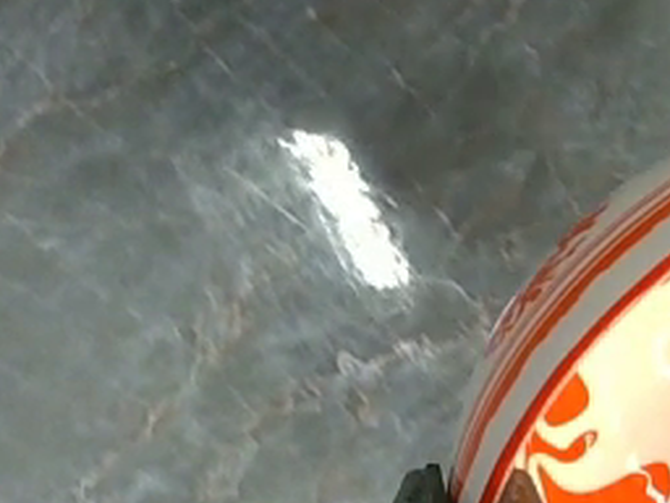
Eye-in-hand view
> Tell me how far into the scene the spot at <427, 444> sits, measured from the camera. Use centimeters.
24.2
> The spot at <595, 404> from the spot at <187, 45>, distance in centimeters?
9.7
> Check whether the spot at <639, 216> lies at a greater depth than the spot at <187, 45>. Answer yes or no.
no
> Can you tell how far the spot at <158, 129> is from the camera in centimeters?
20.2
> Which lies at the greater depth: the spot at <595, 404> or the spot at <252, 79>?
spot at <252, 79>
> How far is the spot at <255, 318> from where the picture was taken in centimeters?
22.2
